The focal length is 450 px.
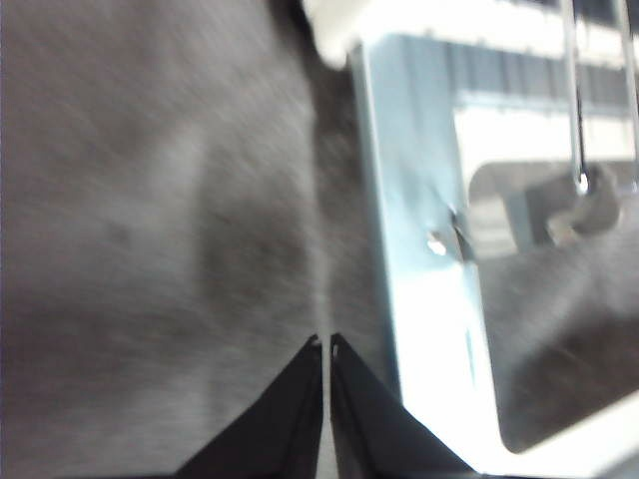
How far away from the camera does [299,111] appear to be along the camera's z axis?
0.148m

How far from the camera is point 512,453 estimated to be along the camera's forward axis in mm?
128

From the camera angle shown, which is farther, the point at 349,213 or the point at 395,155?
the point at 349,213

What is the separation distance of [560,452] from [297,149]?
0.123 m

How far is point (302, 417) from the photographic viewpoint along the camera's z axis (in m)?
0.079

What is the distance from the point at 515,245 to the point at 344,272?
0.083 m

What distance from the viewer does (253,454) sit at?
0.228 feet

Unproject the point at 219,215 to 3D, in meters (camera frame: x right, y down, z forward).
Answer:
(-0.031, -0.007, 0.131)

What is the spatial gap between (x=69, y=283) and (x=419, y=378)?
3.55 inches

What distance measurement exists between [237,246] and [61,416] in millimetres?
60

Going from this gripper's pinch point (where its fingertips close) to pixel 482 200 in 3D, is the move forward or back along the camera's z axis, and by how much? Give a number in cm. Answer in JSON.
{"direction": "forward", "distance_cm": 4.8}

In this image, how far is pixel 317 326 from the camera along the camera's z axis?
0.470 ft

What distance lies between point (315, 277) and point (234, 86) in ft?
0.210

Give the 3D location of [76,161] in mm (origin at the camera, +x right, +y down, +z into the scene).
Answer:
(-63, -20, 115)

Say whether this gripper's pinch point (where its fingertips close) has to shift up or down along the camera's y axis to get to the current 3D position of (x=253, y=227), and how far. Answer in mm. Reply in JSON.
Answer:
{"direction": "up", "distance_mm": 31}

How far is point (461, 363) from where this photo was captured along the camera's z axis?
0.402 ft

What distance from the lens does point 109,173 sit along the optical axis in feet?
0.389

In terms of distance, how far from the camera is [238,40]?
5.51 inches

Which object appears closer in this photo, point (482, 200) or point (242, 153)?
point (242, 153)

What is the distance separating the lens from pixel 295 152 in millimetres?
145

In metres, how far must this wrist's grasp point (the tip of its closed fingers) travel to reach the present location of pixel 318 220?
0.037

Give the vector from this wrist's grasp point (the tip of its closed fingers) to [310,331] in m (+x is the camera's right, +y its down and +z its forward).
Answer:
(-0.005, 0.002, 0.009)

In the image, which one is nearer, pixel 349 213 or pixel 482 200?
pixel 349 213

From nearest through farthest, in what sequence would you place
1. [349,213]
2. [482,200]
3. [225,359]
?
[225,359], [349,213], [482,200]

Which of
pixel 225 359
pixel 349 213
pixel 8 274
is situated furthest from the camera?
pixel 349 213

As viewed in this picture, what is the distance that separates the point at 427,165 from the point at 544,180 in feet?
0.341

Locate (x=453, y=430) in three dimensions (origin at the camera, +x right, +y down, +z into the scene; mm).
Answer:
(33, 50, 119)
